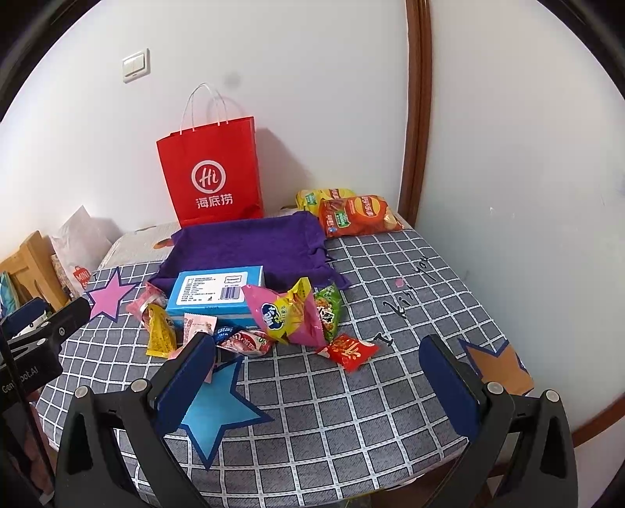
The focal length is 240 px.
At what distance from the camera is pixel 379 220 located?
550 millimetres

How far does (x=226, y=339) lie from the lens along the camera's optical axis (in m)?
0.311

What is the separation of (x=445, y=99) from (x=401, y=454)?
2.520ft

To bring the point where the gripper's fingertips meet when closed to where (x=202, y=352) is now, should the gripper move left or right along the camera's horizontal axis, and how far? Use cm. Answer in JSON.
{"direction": "left", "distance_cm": 5.2}

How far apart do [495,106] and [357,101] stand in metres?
0.377

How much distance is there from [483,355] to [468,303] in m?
0.117

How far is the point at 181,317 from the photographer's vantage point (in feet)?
1.079

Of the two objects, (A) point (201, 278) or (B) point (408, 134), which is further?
(B) point (408, 134)

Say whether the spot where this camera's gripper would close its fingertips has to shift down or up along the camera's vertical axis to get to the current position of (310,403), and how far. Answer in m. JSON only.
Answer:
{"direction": "down", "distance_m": 0.135}

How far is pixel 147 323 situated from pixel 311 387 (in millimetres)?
296

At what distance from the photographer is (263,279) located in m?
0.389

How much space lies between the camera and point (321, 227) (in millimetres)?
524

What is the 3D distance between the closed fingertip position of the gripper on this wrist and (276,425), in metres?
0.199

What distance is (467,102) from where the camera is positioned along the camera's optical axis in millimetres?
403

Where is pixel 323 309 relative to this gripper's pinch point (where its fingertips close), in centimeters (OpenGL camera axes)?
(0.8, -2.7, -22.4)

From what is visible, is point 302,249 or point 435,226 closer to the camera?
point 302,249

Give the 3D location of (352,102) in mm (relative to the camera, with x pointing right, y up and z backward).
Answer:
(97, 459, -556)

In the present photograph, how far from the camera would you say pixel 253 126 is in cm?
47.2

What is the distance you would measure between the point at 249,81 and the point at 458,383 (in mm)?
689

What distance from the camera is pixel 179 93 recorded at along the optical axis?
43.0 centimetres

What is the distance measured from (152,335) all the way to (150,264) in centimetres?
25.7

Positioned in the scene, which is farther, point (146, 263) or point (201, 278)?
point (146, 263)

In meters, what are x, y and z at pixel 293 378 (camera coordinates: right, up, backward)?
(-0.032, -0.148, -0.293)

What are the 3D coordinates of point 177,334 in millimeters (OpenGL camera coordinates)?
(-231, -112, -336)

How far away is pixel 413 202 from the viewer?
745 mm

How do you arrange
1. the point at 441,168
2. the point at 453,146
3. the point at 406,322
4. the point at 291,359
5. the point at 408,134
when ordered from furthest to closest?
the point at 408,134 > the point at 441,168 > the point at 453,146 > the point at 406,322 > the point at 291,359

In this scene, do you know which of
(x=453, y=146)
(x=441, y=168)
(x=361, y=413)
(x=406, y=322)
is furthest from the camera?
(x=441, y=168)
